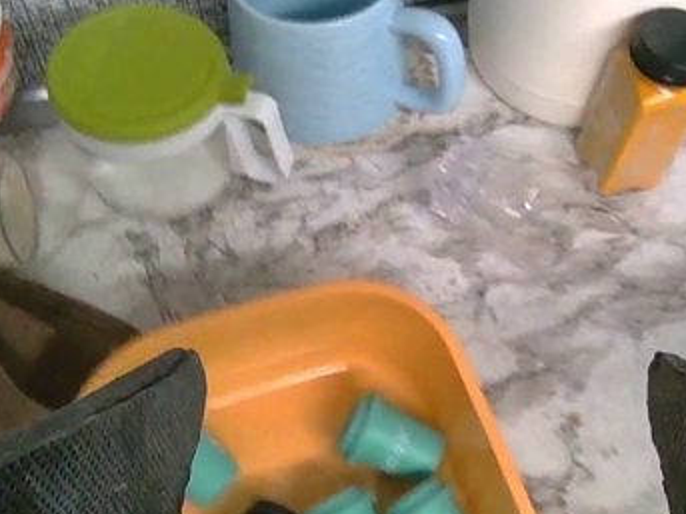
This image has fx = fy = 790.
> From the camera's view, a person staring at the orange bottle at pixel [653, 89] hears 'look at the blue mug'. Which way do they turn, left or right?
left
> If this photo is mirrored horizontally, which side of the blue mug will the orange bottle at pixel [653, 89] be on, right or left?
left
